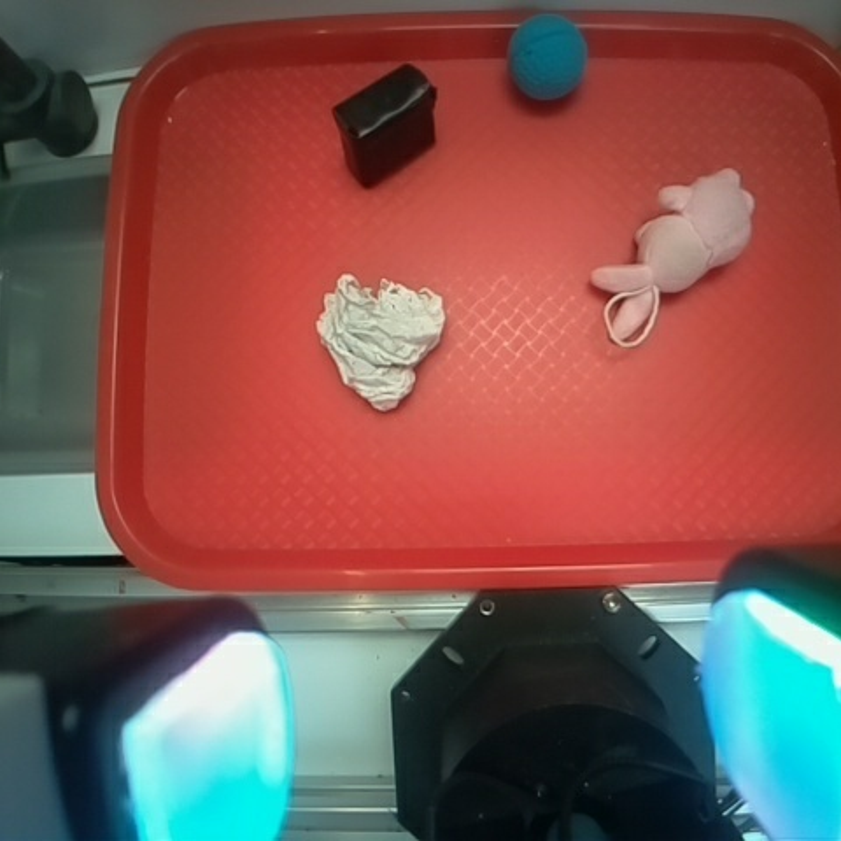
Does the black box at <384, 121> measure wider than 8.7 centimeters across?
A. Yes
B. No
B.
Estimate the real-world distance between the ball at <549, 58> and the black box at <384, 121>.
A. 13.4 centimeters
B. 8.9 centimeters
B.
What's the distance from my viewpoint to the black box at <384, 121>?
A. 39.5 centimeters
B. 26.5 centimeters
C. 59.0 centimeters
B.
